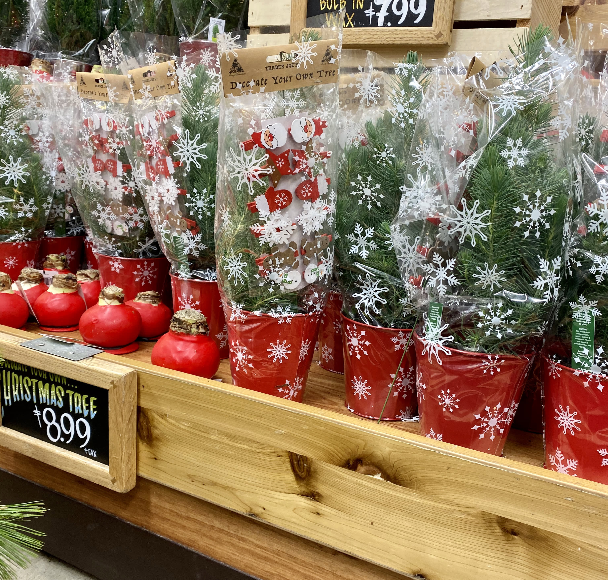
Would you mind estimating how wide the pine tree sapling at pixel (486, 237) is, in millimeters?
183 millimeters.
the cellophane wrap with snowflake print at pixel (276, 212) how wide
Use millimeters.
140 millimeters.
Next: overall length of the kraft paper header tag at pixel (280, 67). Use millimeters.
134 millimeters.
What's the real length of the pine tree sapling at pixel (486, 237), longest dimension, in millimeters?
461 millimeters.
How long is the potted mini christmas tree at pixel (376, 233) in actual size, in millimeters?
456 millimeters.
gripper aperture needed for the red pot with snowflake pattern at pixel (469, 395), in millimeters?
119 millimeters.
